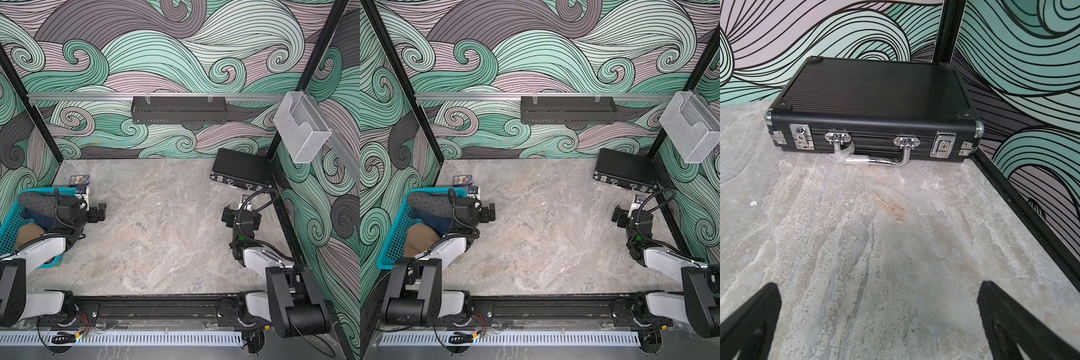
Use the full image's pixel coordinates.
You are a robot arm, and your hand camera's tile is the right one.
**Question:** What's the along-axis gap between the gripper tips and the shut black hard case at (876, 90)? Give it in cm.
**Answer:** 28.6 centimeters

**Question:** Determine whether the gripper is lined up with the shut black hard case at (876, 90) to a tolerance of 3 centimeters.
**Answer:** nope

